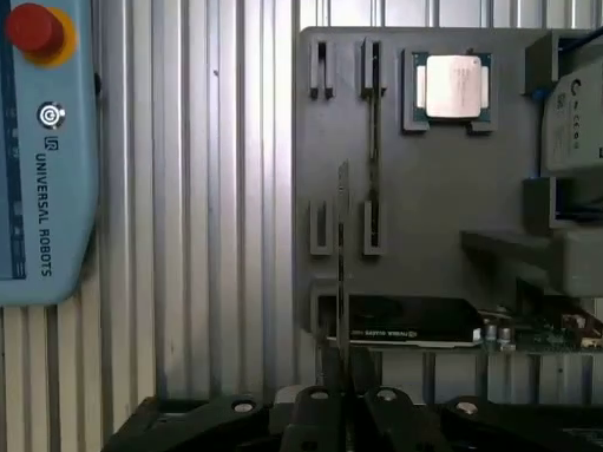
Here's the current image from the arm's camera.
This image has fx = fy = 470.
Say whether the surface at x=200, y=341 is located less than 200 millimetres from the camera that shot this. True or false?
false
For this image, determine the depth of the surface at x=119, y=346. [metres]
0.34 metres
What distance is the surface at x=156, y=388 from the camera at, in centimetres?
34 centimetres
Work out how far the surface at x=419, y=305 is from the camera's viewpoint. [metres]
0.29 metres
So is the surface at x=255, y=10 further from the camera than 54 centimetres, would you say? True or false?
false
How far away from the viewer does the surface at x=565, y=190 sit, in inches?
12 inches
